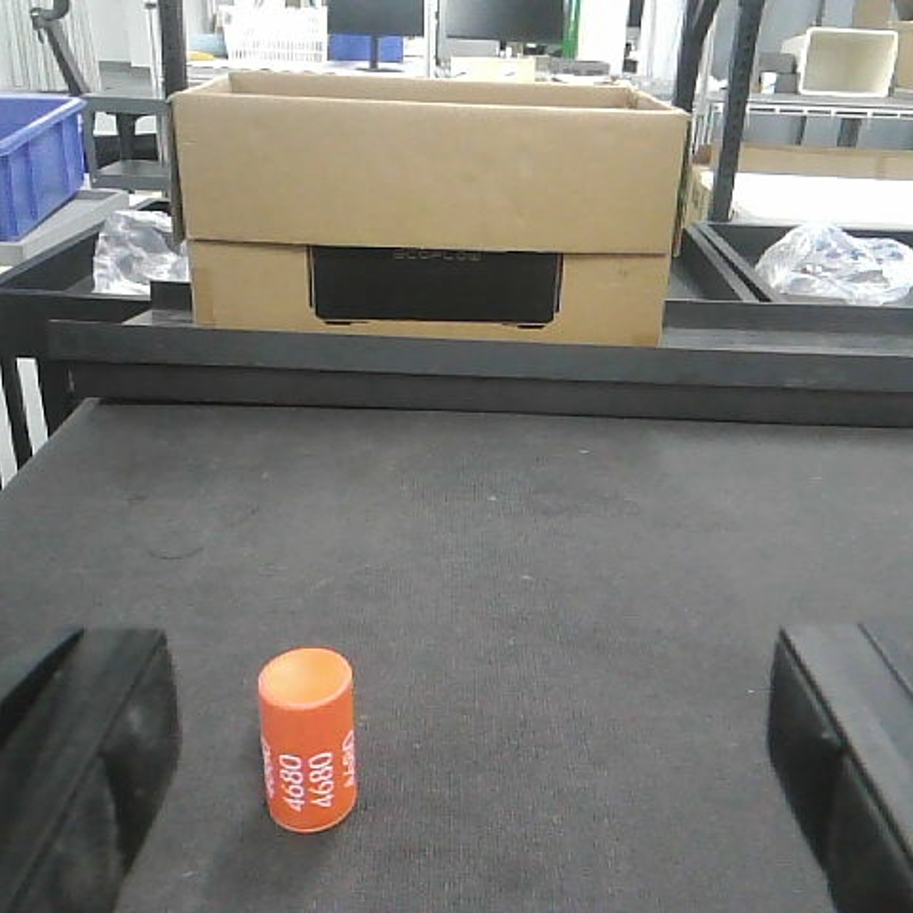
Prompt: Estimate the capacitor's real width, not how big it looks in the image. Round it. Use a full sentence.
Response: The real-world width of the capacitor is close to 0.04 meters.

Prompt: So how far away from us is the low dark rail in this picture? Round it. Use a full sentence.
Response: The low dark rail has a depth from the camera of 0.89 meters.

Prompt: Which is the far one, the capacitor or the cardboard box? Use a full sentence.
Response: Of the capacitor and the cardboard box, the camera is farther from the cardboard box.

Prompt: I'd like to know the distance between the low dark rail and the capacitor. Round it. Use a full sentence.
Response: Going straight from the low dark rail to the capacitor covers 0.52 meters.

